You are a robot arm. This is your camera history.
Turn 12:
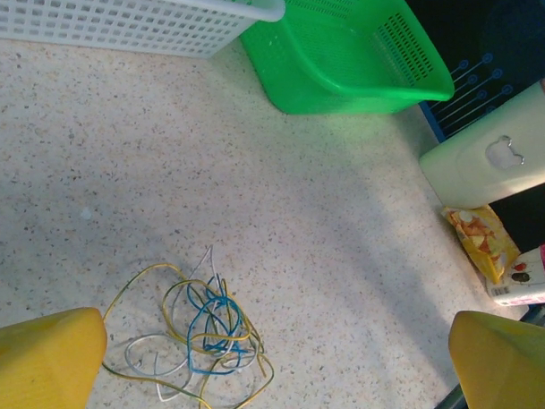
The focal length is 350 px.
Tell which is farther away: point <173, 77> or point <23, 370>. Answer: Point <173, 77>
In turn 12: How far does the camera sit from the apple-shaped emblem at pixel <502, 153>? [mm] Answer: 499mm
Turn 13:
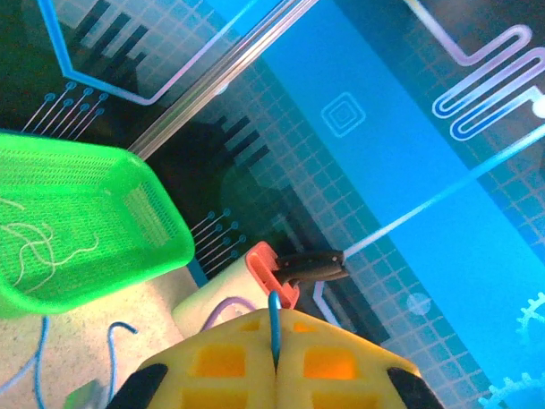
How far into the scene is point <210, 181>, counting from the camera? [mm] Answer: 849mm
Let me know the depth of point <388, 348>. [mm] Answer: 701mm
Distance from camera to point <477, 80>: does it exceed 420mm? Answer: Yes
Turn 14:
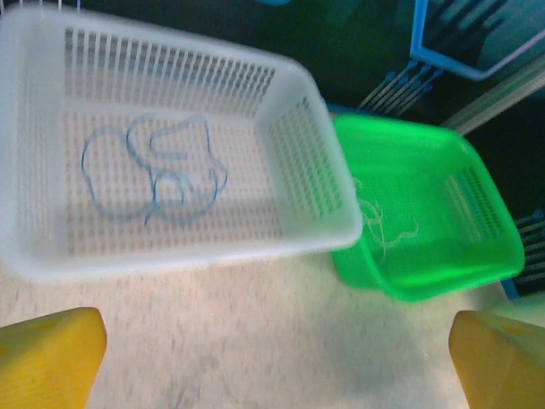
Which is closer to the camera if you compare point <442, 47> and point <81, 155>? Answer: Point <81, 155>
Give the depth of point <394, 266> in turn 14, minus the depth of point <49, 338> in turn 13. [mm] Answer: 78mm
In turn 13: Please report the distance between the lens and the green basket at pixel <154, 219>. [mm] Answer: 718mm
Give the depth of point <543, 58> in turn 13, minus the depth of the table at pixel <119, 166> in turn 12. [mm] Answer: 291mm
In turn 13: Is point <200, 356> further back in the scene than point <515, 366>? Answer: No
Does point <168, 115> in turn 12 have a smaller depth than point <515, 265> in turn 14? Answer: Yes
